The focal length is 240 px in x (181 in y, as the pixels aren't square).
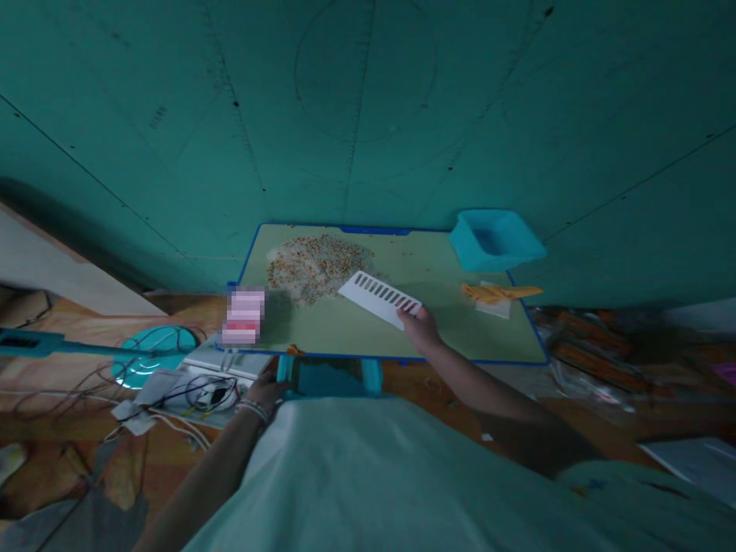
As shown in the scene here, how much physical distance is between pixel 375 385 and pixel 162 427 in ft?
2.97

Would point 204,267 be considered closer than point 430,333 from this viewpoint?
No

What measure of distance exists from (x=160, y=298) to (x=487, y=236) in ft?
4.75

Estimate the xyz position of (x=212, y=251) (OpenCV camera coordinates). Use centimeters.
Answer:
(-55.0, -11.9, 78.1)

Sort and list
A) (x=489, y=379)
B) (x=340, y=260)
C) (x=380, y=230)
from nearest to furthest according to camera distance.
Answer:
(x=489, y=379)
(x=340, y=260)
(x=380, y=230)

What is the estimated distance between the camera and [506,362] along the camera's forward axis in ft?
1.60

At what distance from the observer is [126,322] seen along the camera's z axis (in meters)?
1.01

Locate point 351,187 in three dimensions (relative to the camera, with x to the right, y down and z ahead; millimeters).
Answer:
(-42, -269, 551)

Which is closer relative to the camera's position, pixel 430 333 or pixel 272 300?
pixel 430 333

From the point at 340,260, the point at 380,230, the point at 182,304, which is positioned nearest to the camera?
the point at 340,260

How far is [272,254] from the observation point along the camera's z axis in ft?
1.81

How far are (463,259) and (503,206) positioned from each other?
176 mm

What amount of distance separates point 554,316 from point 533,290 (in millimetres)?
939

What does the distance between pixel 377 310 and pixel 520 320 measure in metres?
0.30

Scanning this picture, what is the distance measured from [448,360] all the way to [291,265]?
38.3 cm

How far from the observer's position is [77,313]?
3.193ft

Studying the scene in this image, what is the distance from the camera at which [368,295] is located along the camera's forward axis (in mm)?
473

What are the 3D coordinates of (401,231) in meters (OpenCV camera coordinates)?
(0.083, -0.161, 0.682)

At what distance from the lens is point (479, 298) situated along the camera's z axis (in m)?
0.56

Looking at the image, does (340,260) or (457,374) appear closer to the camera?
(457,374)

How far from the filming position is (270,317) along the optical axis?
1.530 ft

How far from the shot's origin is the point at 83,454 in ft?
2.28

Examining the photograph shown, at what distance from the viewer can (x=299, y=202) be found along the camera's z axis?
58.6cm
